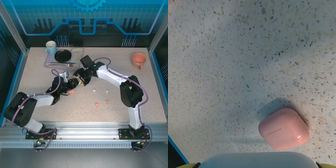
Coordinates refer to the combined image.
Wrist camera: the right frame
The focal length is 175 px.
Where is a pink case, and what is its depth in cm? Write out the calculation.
Position in the image: (284, 128)
Endpoints: (272, 113), (294, 146)
Size in the image = sqrt((294 - 272)^2 + (146 - 113)^2) = 40 px
True size: about 4.4 cm
Distance = focal length * true size / size in the image = 175 * 4.4 / 40 = 19.3 cm
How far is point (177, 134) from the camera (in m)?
0.458
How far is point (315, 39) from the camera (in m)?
0.140
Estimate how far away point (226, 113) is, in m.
0.271
